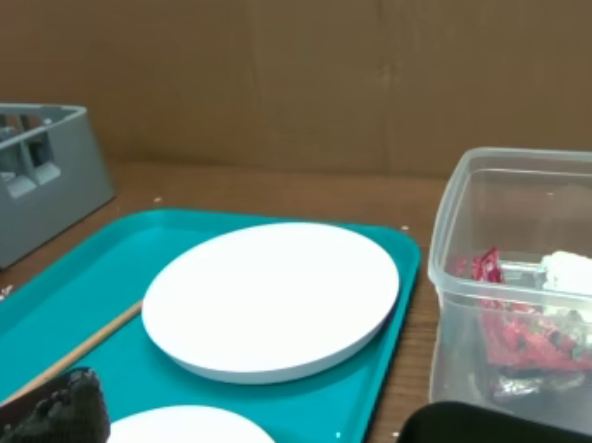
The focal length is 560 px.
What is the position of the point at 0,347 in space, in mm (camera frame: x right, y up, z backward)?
(-207, -89, -432)

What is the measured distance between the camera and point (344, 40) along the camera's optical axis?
583 millimetres

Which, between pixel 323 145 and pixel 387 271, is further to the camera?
pixel 323 145

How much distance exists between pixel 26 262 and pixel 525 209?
443 mm

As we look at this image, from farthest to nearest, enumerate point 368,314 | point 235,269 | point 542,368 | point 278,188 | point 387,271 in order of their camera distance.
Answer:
1. point 278,188
2. point 235,269
3. point 387,271
4. point 368,314
5. point 542,368

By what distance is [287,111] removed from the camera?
65.0cm

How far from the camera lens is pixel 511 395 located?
28.6 cm

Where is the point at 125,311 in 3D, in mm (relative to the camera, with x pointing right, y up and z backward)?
(-129, -68, -453)

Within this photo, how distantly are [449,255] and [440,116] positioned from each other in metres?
0.32

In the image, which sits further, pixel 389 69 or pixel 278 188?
pixel 278 188

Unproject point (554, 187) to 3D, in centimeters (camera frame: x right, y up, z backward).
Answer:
(19.0, 2.5, -38.9)

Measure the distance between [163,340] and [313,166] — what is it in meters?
0.34

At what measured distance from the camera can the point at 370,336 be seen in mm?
369

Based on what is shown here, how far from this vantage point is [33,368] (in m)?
0.41

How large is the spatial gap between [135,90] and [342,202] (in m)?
0.31

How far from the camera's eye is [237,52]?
63.8 cm

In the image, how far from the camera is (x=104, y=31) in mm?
693

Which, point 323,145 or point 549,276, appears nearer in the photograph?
point 549,276

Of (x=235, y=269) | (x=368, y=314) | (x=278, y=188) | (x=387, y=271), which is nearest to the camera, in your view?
(x=368, y=314)

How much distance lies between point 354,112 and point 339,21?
0.329 feet

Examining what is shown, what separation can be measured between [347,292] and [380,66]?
0.28 m

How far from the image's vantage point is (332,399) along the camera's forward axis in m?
0.34

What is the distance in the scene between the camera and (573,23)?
0.49 meters
